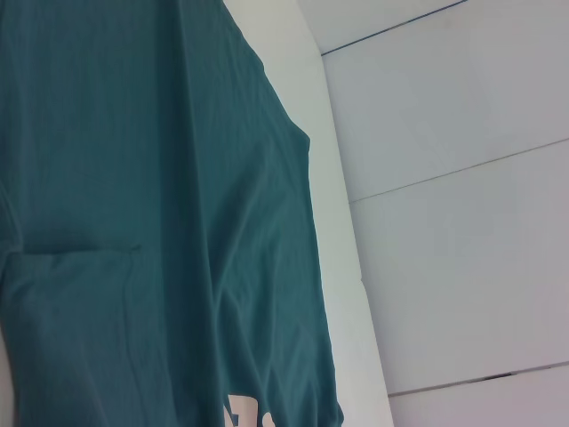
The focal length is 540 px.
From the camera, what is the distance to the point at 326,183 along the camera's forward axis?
0.918 m

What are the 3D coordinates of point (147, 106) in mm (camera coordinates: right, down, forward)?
(-90, -76, 372)

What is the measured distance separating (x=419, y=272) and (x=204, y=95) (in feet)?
2.108

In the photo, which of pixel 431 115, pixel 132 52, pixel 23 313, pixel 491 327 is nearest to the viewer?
pixel 23 313

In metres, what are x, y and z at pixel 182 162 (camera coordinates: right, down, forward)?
(-0.068, -0.039, 0.384)

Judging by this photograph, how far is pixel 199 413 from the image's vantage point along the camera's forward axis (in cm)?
31.4

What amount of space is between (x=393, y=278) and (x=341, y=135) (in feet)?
1.132

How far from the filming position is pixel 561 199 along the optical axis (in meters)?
0.950

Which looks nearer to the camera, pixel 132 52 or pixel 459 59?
pixel 132 52

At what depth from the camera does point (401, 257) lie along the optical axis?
101.9 centimetres

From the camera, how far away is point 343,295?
2.643 ft

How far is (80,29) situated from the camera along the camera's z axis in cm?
32.1

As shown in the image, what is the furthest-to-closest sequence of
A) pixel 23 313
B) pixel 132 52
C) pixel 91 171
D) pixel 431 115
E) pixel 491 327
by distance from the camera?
1. pixel 431 115
2. pixel 491 327
3. pixel 132 52
4. pixel 91 171
5. pixel 23 313

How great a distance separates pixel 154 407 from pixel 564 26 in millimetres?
1115

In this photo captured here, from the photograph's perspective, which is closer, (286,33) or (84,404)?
(84,404)

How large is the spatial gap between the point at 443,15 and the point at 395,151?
0.336 m

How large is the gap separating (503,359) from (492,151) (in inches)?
15.13

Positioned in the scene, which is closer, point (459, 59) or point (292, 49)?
point (292, 49)

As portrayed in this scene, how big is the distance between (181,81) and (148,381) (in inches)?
9.29

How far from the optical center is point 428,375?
926mm

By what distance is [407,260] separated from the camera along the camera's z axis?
101.3 cm

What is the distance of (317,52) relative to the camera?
1.234 meters

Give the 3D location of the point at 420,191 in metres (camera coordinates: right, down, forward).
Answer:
(0.274, -0.050, 1.056)
